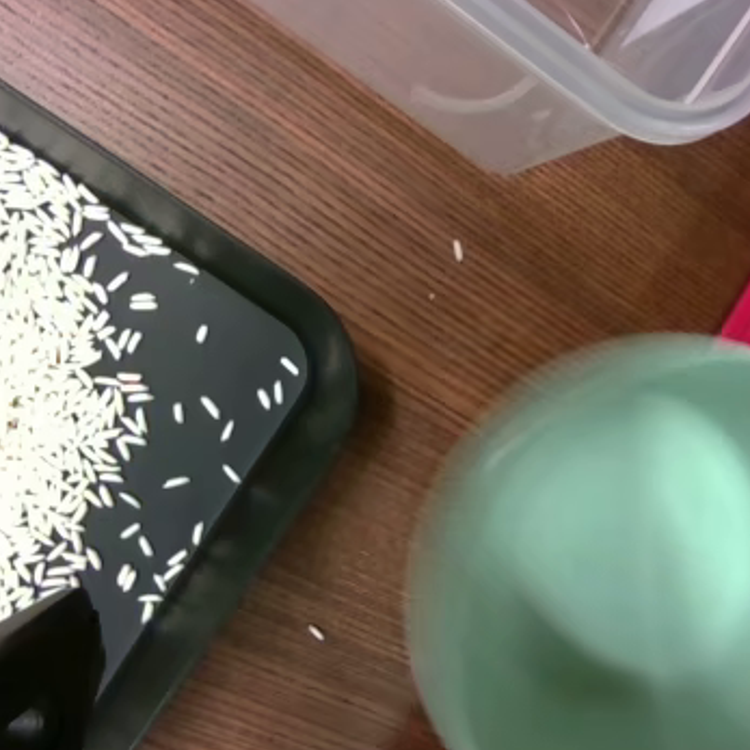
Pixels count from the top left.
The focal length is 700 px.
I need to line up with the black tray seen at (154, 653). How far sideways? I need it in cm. My estimate is 8.1 centimetres to the left.
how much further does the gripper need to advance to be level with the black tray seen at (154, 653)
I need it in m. About 0.070 metres.
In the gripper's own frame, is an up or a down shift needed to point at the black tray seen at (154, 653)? Shift down.
